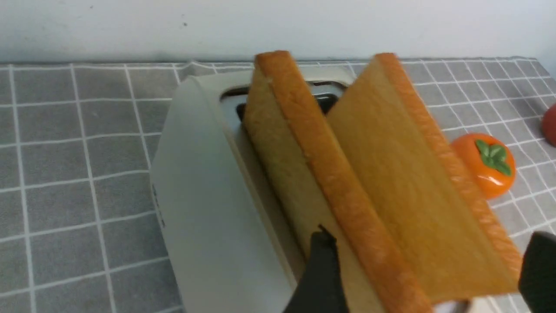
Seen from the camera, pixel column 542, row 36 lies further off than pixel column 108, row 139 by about 0.401 m.
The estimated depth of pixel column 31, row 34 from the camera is 0.343 m.
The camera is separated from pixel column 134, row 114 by 0.368 m.
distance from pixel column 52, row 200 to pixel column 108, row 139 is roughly 0.070 m
